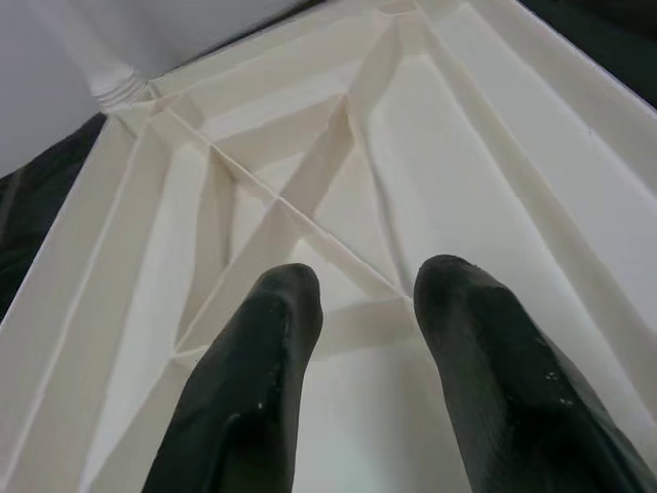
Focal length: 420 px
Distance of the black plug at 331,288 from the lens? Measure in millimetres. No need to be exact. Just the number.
Not found
What distance is there between the spot at pixel 351,117 and the spot at pixel 598,309? Measure in millimetres. No need to be exact. Just the number.
191
Does the camera see the spot at pixel 264,315 at a greater distance than the spot at pixel 443,82?
No
What depth would a depth sensor at the camera report for the ribbed underside at 339,163? Measure in millimetres. No need to be exact. Just the number.
258
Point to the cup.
Not in this picture
